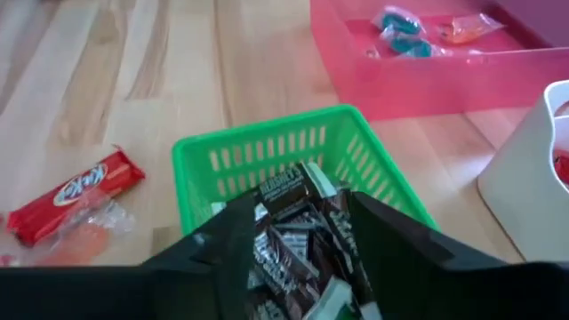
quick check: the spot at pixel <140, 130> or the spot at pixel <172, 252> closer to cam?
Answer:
spot at pixel <172, 252>
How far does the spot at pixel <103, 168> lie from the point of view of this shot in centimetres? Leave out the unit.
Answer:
19.7
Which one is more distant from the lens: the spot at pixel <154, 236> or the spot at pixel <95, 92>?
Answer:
spot at pixel <95, 92>
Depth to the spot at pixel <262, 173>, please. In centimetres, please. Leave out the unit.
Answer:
19.1
